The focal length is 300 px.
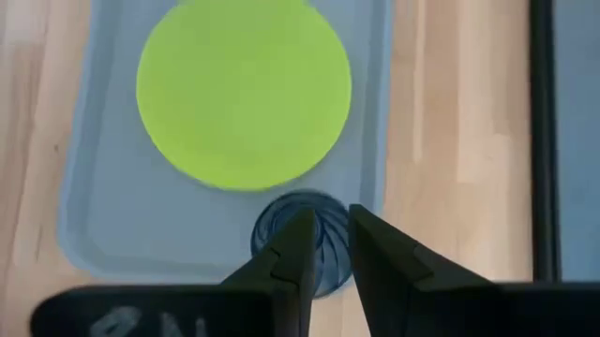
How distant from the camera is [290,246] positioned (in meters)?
0.072

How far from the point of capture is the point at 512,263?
14.75 inches

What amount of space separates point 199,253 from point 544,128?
1.498 ft

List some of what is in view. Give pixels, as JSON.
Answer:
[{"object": "cup", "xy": [279, 217]}]

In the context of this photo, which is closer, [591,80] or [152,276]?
[152,276]

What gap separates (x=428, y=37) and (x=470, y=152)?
0.526 feet

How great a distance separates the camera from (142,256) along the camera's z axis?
0.341 meters

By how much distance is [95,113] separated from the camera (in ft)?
1.138

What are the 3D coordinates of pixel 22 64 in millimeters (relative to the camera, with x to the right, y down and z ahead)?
(-328, -125, 357)

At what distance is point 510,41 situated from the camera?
16.11 inches

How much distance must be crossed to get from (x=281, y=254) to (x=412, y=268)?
0.091ft

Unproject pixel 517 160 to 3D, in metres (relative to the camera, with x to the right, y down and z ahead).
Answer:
(0.284, -0.012, 0.391)

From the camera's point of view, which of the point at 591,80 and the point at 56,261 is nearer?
the point at 56,261

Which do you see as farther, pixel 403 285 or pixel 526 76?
pixel 526 76

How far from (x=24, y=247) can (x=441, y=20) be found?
577mm

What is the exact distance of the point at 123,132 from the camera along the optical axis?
0.355 meters

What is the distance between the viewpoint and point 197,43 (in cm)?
36.1

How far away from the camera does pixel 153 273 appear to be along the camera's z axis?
0.338 metres
